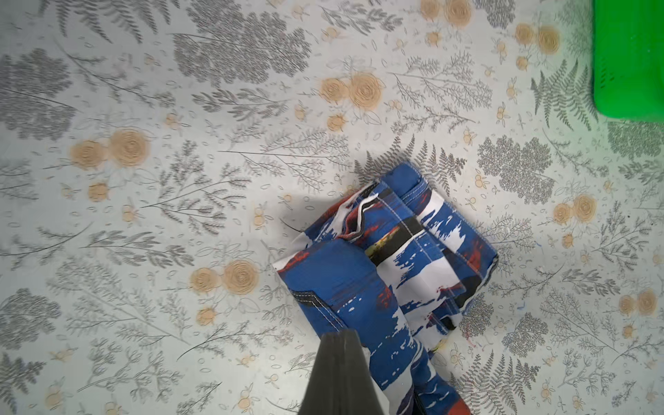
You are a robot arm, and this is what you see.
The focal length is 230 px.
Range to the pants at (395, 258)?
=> roughly 25.0cm
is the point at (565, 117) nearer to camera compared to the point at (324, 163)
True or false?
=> false
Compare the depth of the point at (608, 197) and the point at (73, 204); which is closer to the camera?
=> the point at (73, 204)
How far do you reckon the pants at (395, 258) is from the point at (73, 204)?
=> roughly 34.9cm
